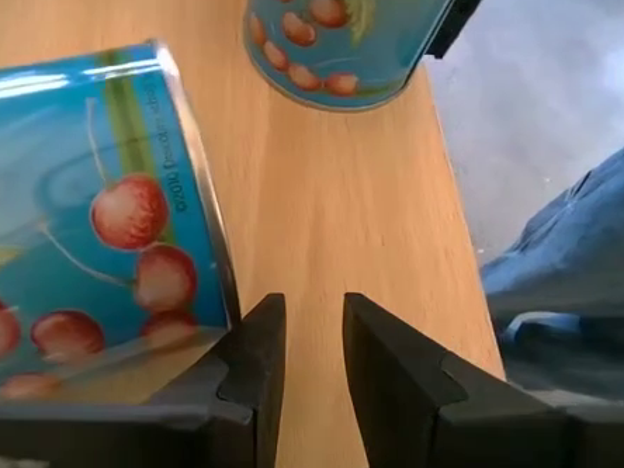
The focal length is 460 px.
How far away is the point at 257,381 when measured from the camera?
2.51 inches

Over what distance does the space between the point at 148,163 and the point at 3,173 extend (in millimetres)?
25

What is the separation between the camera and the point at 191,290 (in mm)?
88

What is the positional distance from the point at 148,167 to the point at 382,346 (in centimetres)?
5.2

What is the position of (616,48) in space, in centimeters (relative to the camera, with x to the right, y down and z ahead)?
(91.9, -56.4, 146.8)

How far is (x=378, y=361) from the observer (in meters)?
0.079

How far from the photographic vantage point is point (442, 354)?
76 millimetres

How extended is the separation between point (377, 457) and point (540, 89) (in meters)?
1.504

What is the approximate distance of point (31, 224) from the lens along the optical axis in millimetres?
76

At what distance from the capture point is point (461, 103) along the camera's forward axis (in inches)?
51.29

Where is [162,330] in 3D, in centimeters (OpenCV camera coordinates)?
(-3.1, 2.0, 9.1)

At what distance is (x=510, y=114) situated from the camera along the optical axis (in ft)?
4.321

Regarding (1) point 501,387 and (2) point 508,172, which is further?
(2) point 508,172

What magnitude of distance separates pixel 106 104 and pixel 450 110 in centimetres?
131.5

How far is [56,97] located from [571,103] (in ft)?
5.070

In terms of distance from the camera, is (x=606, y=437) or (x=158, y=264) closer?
(x=606, y=437)

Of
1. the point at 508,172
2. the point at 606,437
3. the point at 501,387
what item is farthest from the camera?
the point at 508,172

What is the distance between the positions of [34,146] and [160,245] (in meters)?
0.028

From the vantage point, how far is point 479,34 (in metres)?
1.399

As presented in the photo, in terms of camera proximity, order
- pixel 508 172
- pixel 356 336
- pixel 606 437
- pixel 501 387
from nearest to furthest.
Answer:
pixel 606 437 → pixel 501 387 → pixel 356 336 → pixel 508 172

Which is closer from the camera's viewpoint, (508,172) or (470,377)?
(470,377)

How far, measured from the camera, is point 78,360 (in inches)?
3.48

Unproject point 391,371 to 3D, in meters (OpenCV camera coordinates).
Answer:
(0.012, 0.022, 0.074)
